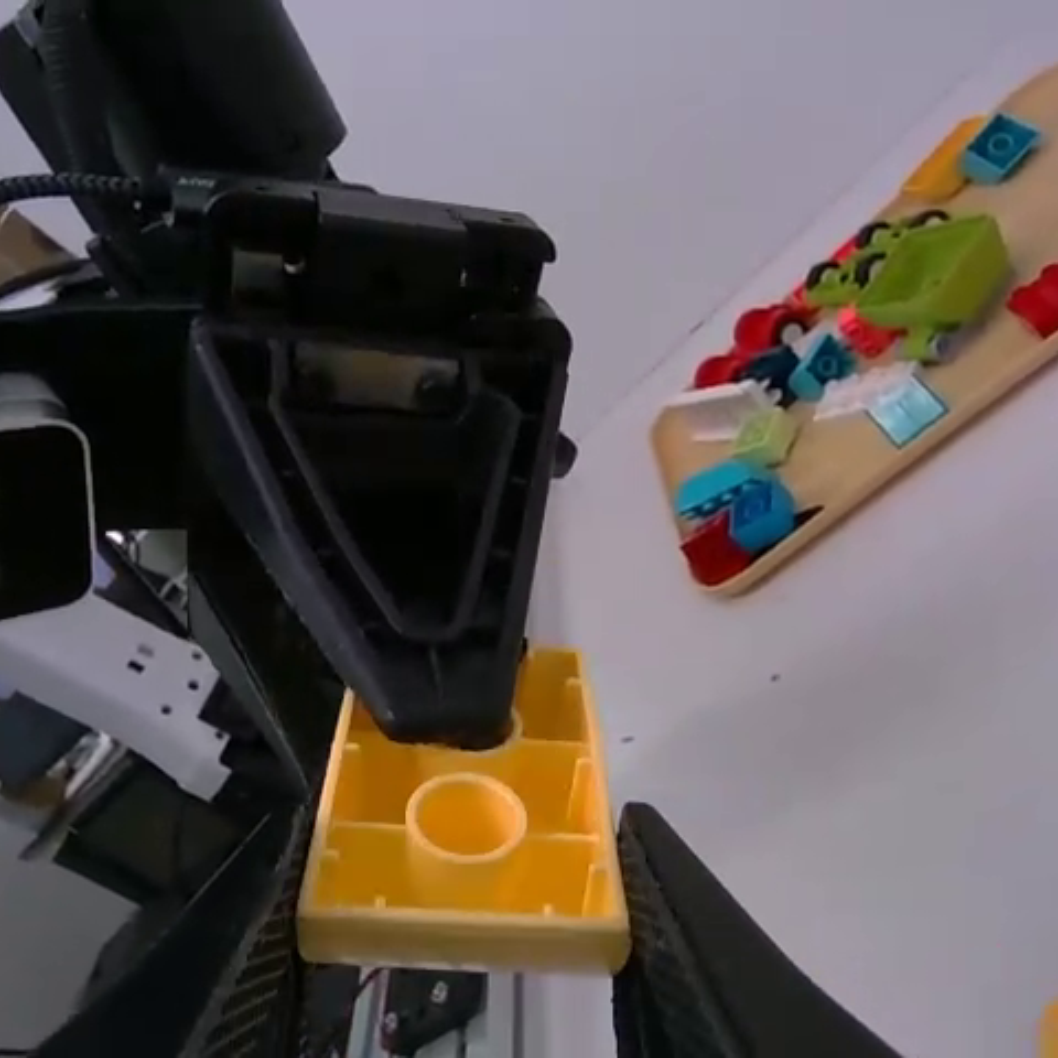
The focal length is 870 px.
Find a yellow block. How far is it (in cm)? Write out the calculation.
Location: (470, 860)
Edge pixels: (318, 812), (611, 812)
Size in the image = 611 - 318 = 293 px
Actual size: about 3.1 cm
Distance = focal length * actual size / size in the image = 870 * 3.1 / 293 = 9.2 cm
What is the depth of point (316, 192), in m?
0.160
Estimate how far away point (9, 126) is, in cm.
76.3
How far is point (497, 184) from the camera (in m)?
0.764
